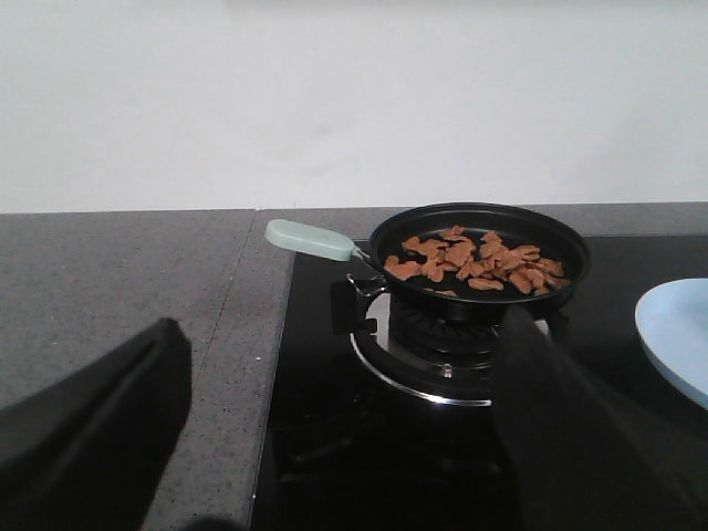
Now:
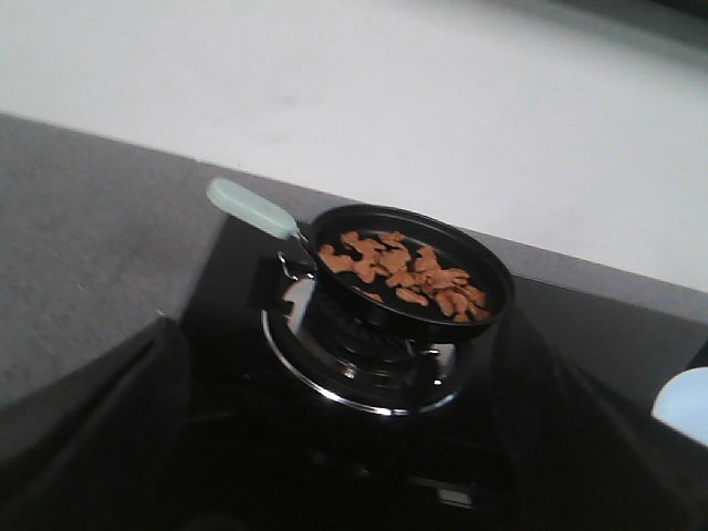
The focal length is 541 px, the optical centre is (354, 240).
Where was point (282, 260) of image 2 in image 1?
[352, 281]
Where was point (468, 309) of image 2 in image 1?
[546, 281]
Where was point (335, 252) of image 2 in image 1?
[400, 261]
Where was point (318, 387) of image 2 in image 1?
[422, 394]
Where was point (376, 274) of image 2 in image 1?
[445, 271]
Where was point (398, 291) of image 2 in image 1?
[471, 282]
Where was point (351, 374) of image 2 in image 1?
[450, 374]
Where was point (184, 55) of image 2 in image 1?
[220, 119]
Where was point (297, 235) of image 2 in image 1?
[357, 254]
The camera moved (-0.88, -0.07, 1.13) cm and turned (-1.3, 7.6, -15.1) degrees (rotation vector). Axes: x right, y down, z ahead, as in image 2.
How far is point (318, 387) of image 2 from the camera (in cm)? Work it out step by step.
Match in image 1: (422, 394)
Lens distortion: small
With the camera's turn undone = (422, 394) rotated by (1.3, -7.6, 15.1) degrees = (310, 383)
Disparity in x = 310 - 318 = -8 px, too small to triangulate
Depth ≈ 38.2 cm
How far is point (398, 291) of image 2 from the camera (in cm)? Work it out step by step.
Match in image 1: (471, 282)
Lens distortion: small
With the camera's turn undone = (471, 282) rotated by (1.3, -7.6, 15.1) degrees = (385, 288)
Disparity in x = 385 - 398 = -13 px
Pixels from centre = 385 - 354 = 31 px
Depth = (focal length · move right - pixels from centre · move ahead) / disparity = (541 · (-0.88) - 31 · 1.13) / (-13) = (-476.08 - 35.03) / (-13) = -511.11 / (-13) = 39.3 cm
